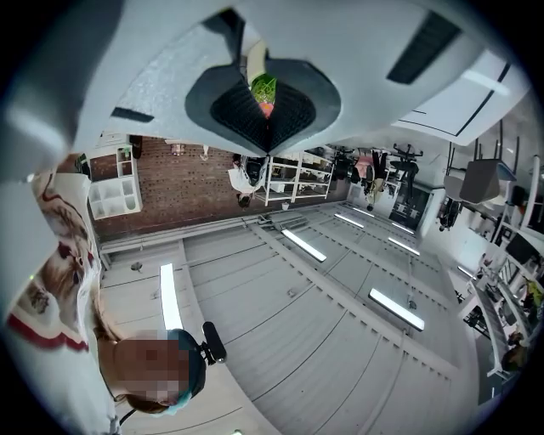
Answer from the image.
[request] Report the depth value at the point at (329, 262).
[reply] The point at (329, 262) appears at a camera distance of 2.89 m.
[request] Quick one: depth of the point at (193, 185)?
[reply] The distance from the camera to the point at (193, 185) is 2.58 m.
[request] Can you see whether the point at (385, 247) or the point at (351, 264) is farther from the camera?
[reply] Of the point at (385, 247) and the point at (351, 264), the more distant from the viewpoint is the point at (385, 247).
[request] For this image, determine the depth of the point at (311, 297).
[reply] Along the camera's viewing axis, the point at (311, 297) is 1.98 m out.
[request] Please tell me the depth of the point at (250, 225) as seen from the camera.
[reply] In camera coordinates, the point at (250, 225) has a depth of 3.87 m.
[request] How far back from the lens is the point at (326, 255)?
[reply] The z-distance from the camera to the point at (326, 255) is 3.15 m.
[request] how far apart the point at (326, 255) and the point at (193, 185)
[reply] The estimated distance from the point at (193, 185) to the point at (326, 255) is 3.68 m.
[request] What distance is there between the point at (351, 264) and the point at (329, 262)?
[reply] A string stretched from the point at (351, 264) to the point at (329, 262) would measure 0.65 m.
